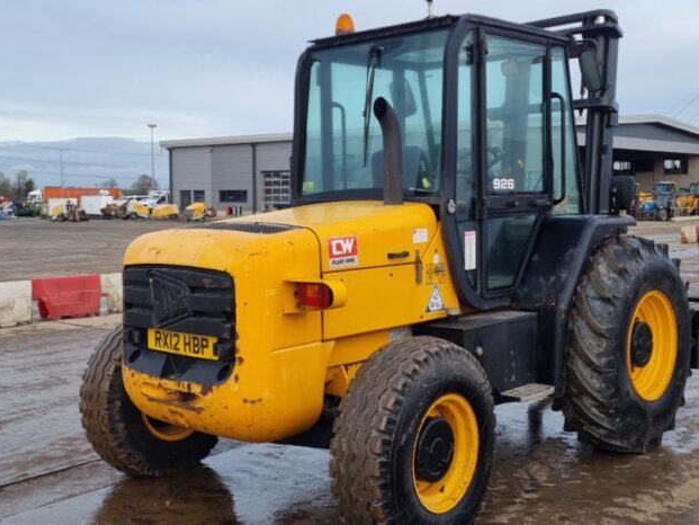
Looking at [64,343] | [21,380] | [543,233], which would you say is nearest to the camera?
[543,233]

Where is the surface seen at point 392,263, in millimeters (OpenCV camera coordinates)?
(229, 3, 4477)

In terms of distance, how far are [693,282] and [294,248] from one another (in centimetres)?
1479

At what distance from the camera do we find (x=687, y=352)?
19.5 feet

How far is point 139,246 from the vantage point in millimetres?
4465

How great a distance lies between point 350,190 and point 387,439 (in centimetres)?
181

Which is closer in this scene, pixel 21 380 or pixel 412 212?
pixel 412 212

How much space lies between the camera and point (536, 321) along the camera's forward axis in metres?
5.19

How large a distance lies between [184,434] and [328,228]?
1.88 metres

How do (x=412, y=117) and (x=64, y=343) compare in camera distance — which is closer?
(x=412, y=117)

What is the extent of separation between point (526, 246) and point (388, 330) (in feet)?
4.30

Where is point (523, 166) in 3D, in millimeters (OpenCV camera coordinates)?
(1107, -611, 5316)

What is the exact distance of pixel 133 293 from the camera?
14.6 feet

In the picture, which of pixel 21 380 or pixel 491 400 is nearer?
pixel 491 400

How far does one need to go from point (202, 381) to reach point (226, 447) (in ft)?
6.81

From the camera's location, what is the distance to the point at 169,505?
4.81 metres

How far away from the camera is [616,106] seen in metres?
6.39

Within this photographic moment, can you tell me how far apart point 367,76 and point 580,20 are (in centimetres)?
224

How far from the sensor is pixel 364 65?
5.10m

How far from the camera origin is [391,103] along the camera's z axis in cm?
493

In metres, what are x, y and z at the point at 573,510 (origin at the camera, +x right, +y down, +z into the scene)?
(1.25, 1.38, 4.66)

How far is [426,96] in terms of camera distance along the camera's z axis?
190 inches

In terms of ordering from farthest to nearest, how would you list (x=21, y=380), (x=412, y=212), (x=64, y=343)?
(x=64, y=343)
(x=21, y=380)
(x=412, y=212)
